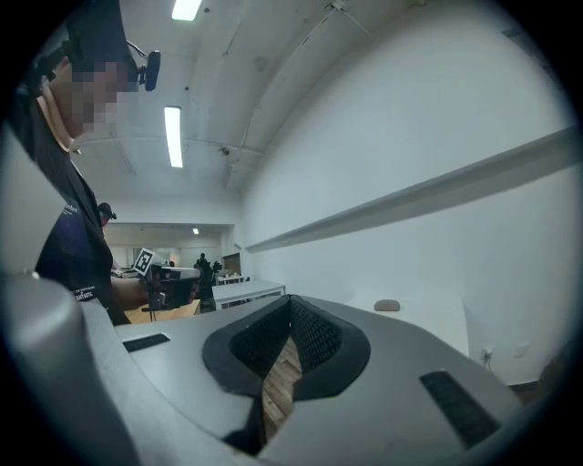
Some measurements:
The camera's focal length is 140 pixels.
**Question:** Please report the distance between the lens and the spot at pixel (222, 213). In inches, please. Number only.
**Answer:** 137.9

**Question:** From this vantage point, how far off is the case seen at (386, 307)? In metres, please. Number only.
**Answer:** 0.712

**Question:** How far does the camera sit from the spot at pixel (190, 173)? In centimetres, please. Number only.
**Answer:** 299.5

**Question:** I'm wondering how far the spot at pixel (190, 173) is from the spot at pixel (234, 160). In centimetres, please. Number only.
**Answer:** 156.3

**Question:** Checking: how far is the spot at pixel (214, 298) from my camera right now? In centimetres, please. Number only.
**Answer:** 157.4

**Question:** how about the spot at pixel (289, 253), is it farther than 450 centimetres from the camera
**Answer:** No.

